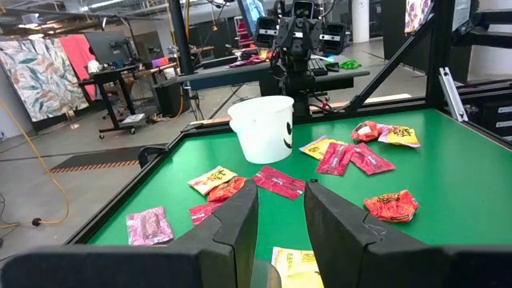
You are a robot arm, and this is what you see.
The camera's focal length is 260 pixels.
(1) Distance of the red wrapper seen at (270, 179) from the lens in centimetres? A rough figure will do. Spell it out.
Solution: forty-nine centimetres
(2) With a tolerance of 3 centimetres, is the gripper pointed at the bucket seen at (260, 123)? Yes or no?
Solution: no
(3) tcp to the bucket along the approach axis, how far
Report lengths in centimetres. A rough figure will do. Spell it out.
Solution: forty centimetres
